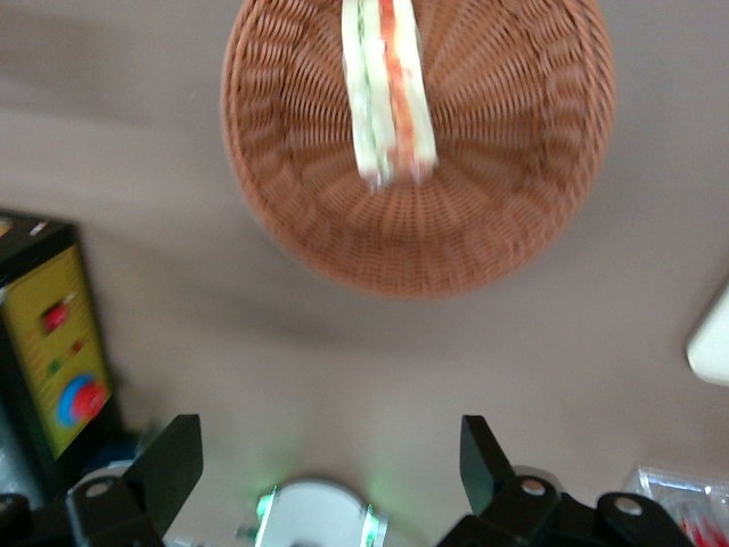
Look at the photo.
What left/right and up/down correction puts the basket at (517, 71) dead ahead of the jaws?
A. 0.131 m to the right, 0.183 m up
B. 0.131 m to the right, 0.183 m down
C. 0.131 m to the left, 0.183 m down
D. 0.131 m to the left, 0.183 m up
A.
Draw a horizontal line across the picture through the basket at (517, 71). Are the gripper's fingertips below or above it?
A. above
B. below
B.
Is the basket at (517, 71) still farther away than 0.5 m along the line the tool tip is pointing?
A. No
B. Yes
A.
